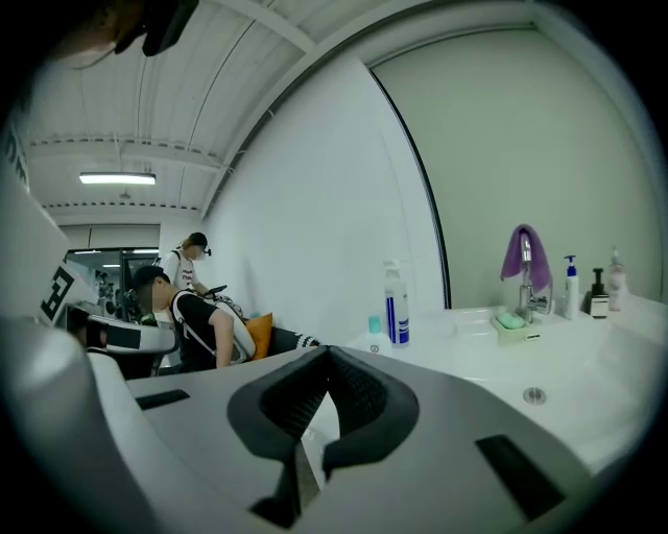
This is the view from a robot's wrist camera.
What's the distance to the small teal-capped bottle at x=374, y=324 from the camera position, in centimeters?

29.6

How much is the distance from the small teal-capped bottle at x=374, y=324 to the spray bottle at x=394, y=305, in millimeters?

125

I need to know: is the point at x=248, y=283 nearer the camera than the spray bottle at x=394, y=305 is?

No

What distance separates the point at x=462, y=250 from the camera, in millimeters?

547

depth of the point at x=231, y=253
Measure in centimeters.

186.1

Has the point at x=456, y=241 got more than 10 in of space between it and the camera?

Yes

